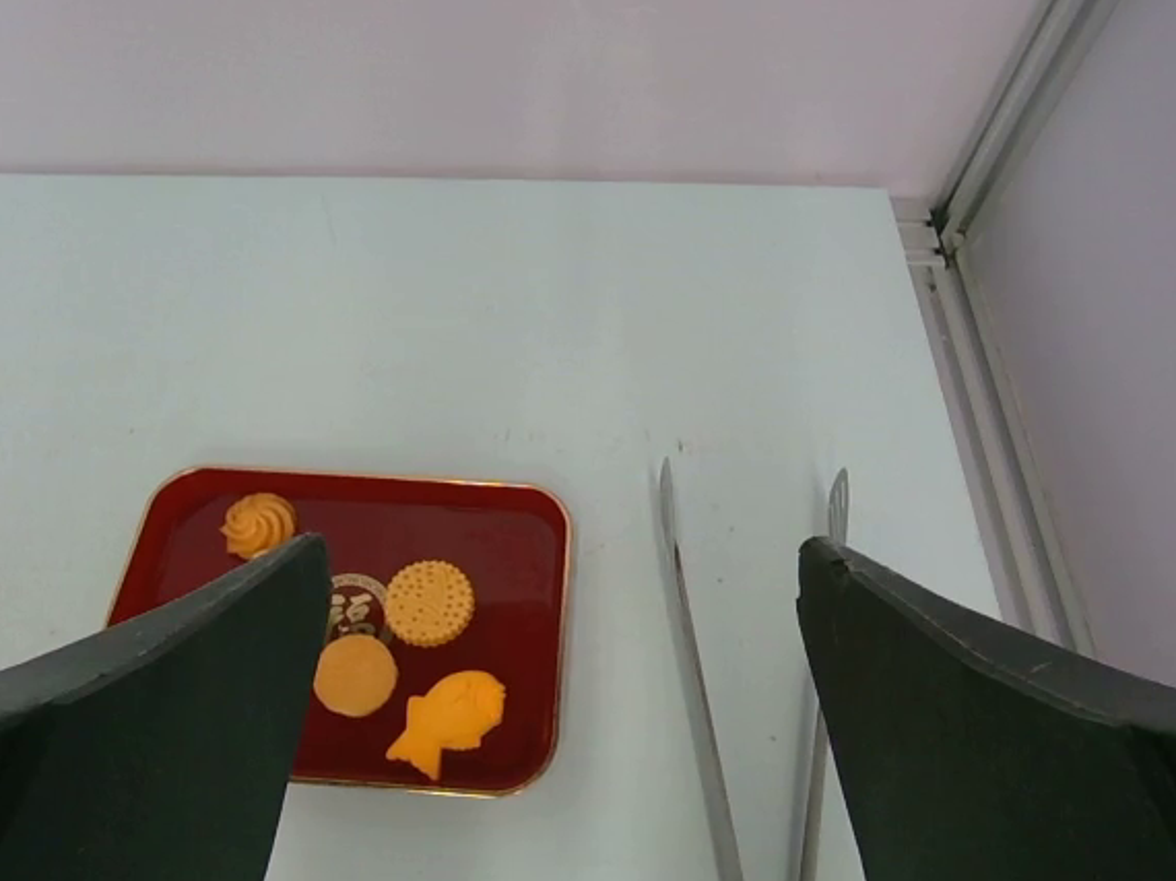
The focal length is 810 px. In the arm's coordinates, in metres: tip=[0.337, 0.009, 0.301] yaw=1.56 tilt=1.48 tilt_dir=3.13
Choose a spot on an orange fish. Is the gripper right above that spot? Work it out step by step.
Orange fish: at (459, 710)
Where the gripper would land: (566, 828)
Offset right in the image ~ -0.052 m
Offset up in the image ~ 0.049 m
Image right, in the arm's axes = (cos(yaw), sin(yaw)) = (cos(1.56), sin(1.56)) = (0.011, 1.000)
Image up, in the arm's axes = (-sin(yaw), cos(yaw)) = (-1.000, 0.011)
Move = offset right * image right + offset up * image up = -0.052 * (0.011, 1.000) + 0.049 * (-1.000, 0.011) = (-0.050, -0.051) m
Target = tip + move = (0.337, 0.009) + (-0.050, -0.051) = (0.287, -0.042) m
Distance to move = sqrt((-0.050)**2 + (-0.051)**2) = 0.071 m
Lined up (within 0.02 m)? 0.071 >= 0.02, so no
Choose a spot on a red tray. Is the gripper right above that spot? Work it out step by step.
Red tray: at (500, 531)
Where the gripper would land: (566, 828)
Offset right in the image ~ -0.038 m
Offset up in the image ~ 0.155 m
Image right, in the arm's axes = (cos(yaw), sin(yaw)) = (cos(1.56), sin(1.56)) = (0.011, 1.000)
Image up, in the arm's axes = (-sin(yaw), cos(yaw)) = (-1.000, 0.011)
Move = offset right * image right + offset up * image up = -0.038 * (0.011, 1.000) + 0.155 * (-1.000, 0.011) = (-0.155, -0.036) m
Target = tip + move = (0.337, 0.009) + (-0.155, -0.036) = (0.182, -0.027) m
Distance to move = sqrt((-0.155)**2 + (-0.036)**2) = 0.159 m
Lined up (within 0.02 m)? 0.159 >= 0.02, so no
